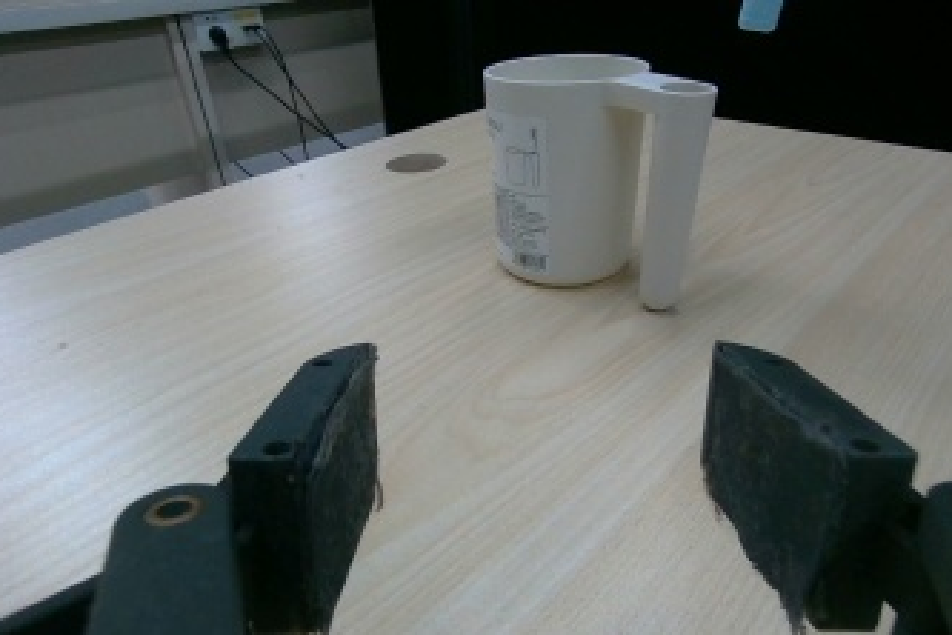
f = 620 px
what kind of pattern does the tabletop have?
Light wood grain.

would the mug at column 564, row 170 be more than 0.043 meters across
Return JSON.
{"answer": true}

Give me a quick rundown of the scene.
A white mug with a printed label and a long open-ended handle stands on a light wood-look table. Two dark gripper fingers are in the foreground, spread apart. Behind the table there's a dark area, plus a wall outlet with black cables at the upper left.

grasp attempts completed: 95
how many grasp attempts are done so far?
95 grasp attempts have been completed.

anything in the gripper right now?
No, it's empty.

